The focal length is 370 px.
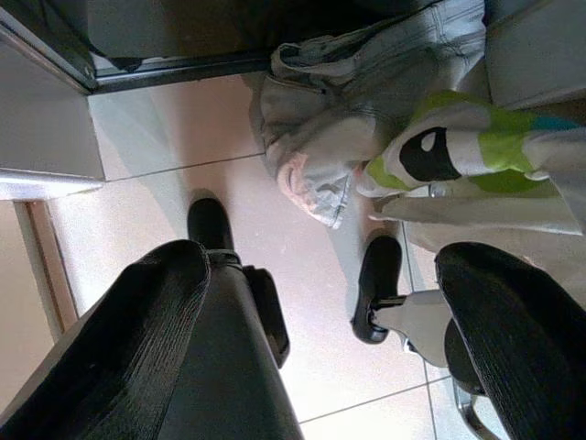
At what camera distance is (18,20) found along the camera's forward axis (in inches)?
13.77

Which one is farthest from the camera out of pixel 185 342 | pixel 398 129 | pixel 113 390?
pixel 398 129

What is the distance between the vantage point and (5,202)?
0.46m

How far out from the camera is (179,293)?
0.08m

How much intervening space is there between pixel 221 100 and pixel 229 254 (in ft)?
1.15

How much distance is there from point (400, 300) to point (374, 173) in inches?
7.50

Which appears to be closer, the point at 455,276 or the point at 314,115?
the point at 455,276

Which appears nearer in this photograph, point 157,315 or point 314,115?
point 157,315

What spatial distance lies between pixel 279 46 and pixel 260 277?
0.39 m

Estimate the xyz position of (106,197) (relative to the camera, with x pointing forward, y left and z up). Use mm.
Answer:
(573, 296, 38)

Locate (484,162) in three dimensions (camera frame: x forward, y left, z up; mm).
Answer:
(291, -146, 47)

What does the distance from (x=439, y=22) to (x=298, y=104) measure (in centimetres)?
27.5

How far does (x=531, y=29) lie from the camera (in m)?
0.56

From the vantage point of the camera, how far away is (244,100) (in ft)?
1.93

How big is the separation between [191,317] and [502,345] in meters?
0.07

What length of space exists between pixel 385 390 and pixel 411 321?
0.968ft

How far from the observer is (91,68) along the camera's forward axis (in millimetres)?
539

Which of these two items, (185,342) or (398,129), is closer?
(185,342)

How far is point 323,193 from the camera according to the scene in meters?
0.58

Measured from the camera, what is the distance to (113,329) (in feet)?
0.20

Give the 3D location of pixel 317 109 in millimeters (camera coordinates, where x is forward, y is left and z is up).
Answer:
(578, -30, 175)

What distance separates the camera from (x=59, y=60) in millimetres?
449

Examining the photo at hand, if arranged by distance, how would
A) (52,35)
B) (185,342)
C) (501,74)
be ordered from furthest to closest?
(501,74), (52,35), (185,342)
